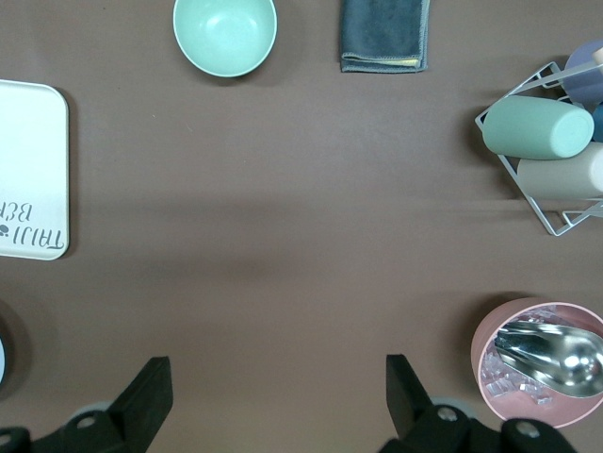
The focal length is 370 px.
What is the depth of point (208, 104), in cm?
53.8
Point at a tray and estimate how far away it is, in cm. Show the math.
Pixel: (34, 115)
Opposite edges: (34, 84), (34, 259)
Span in the image = 259 - 84 = 175 px
Real span ~ 26.5 cm
Distance = focal length * real span / span in the image = 370 * 26.5 / 175 = 56.0 cm
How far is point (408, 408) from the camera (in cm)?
11.6
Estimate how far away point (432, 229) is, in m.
0.57
